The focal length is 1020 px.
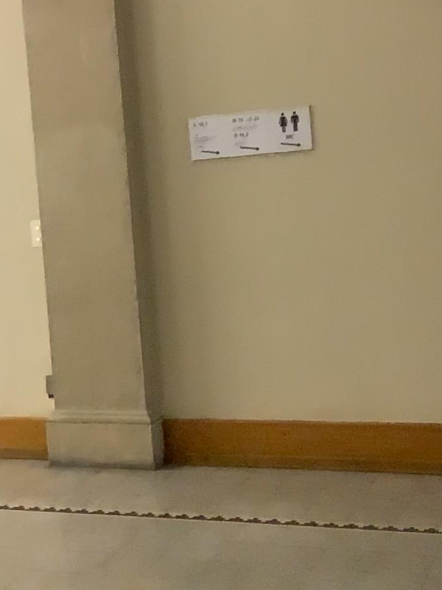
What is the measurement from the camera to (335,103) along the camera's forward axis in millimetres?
4748

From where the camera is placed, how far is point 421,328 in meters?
4.75

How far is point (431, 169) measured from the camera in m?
4.63

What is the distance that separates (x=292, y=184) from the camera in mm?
4882

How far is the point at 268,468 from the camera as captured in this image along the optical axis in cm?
497

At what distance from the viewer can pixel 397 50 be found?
181 inches

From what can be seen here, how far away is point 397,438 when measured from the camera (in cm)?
482
